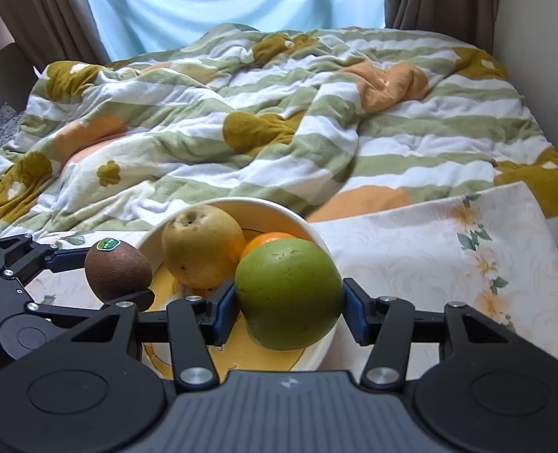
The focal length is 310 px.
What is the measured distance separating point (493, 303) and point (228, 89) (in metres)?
0.842

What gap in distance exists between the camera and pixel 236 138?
0.643 meters

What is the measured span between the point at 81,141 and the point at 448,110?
3.179 ft

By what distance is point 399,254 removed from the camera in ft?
0.888

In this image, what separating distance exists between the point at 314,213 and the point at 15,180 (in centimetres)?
92.9

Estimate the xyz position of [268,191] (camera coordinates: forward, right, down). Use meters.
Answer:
(0.508, -0.016, -0.056)

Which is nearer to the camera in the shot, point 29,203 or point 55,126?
point 29,203

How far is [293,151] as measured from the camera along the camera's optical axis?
1.769 ft

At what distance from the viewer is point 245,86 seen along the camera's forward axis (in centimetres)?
84.7

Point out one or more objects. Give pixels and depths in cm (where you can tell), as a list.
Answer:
- floral cloth (454, 253): 26.0 cm
- pear (201, 245): 24.1 cm
- orange (271, 239)
- green apple (288, 294): 11.2 cm
- rumpled striped blanket (284, 117): 70.8 cm
- kiwi (117, 270): 21.2 cm

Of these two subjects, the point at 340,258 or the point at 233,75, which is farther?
the point at 233,75

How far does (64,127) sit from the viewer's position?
74.8 cm

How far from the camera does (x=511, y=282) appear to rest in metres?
0.227

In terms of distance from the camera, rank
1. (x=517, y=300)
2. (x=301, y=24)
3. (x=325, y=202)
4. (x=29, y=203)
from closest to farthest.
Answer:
(x=517, y=300), (x=325, y=202), (x=29, y=203), (x=301, y=24)

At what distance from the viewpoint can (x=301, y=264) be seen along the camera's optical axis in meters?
0.116

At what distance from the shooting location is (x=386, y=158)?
59.6 cm

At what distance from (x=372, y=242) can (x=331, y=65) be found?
26.48 inches

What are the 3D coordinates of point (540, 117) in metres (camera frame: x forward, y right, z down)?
(0.694, 0.818, -0.329)
